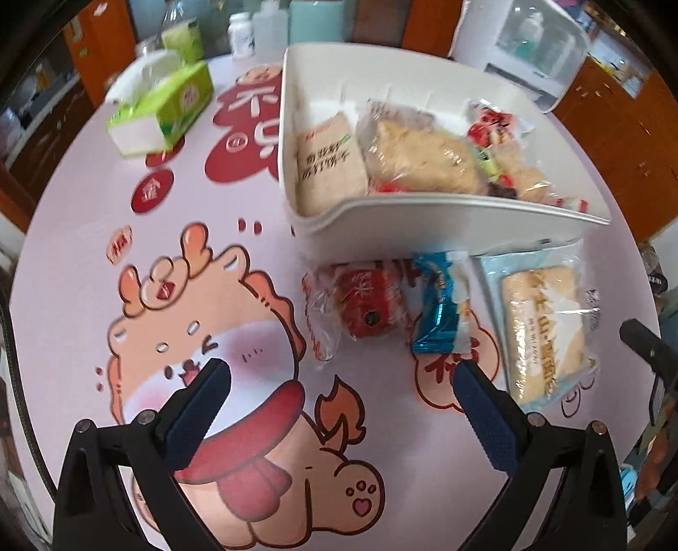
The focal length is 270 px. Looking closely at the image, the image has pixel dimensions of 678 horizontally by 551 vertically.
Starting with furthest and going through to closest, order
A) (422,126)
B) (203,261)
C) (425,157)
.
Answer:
(422,126), (203,261), (425,157)

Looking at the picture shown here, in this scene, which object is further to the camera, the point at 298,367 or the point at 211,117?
the point at 211,117

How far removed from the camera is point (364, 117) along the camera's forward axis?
228 millimetres

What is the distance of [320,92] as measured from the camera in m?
0.27

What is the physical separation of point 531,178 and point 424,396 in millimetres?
237

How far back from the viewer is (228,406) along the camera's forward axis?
0.506 feet

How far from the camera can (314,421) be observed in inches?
6.17

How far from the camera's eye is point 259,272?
0.639 ft

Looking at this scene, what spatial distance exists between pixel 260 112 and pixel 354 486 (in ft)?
1.28

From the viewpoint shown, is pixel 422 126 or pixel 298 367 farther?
pixel 422 126

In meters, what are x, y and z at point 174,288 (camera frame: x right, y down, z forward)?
(-0.132, 0.009, 0.183)

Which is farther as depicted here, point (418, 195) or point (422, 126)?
point (422, 126)

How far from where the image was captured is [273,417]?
0.15 m

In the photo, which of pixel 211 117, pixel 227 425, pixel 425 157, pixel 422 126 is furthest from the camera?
pixel 211 117

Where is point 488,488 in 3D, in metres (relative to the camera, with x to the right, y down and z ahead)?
(0.124, 0.173, 0.138)

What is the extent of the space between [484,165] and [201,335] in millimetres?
294

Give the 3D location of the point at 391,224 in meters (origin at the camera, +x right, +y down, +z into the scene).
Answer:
(0.030, -0.029, 0.146)

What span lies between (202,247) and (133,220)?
10.1 cm

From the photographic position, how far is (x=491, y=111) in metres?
0.24

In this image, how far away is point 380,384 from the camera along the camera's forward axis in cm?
17.0

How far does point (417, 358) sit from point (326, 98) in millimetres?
308

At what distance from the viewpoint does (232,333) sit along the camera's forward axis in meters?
0.17

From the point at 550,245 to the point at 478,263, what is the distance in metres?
0.07
